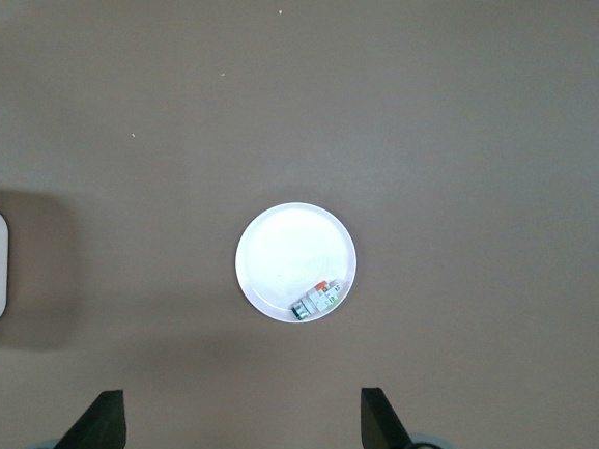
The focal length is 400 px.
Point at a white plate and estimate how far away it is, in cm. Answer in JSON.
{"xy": [295, 246], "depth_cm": 62.8}
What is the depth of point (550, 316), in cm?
62.9
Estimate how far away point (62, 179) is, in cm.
63.2
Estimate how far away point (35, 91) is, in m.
0.623
